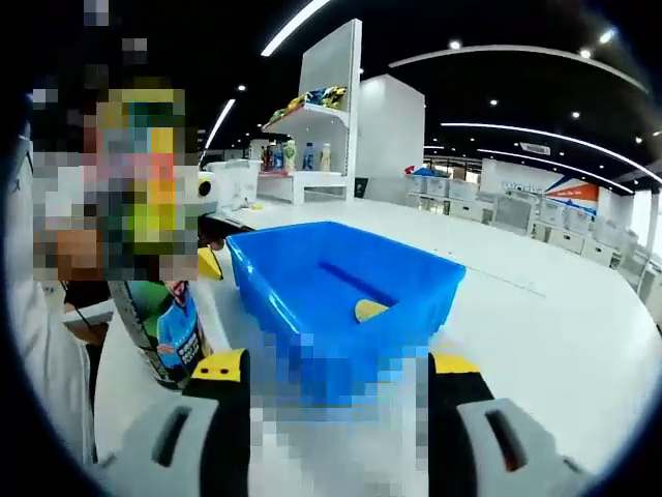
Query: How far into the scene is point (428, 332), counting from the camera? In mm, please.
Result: 186 mm
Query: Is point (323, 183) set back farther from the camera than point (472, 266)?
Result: yes
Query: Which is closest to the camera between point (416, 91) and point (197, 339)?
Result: point (197, 339)
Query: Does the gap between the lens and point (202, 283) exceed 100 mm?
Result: yes
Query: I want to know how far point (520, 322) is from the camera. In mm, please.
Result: 202 mm
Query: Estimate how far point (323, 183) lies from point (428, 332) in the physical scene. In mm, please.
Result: 1044 mm
